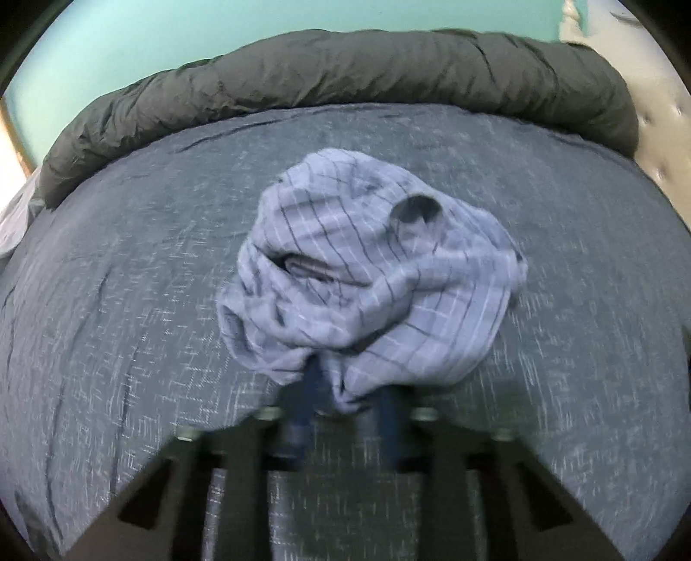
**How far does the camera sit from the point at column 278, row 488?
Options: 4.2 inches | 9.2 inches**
4.2 inches

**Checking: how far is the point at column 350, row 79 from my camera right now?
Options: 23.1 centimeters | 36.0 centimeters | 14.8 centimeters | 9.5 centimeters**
36.0 centimeters

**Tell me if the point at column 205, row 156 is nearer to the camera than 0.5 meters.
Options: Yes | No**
Yes

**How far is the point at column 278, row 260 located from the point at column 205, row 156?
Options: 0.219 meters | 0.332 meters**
0.332 meters

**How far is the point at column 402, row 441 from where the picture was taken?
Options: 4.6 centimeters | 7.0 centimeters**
7.0 centimeters

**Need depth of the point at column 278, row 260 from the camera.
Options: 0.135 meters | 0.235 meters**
0.135 meters

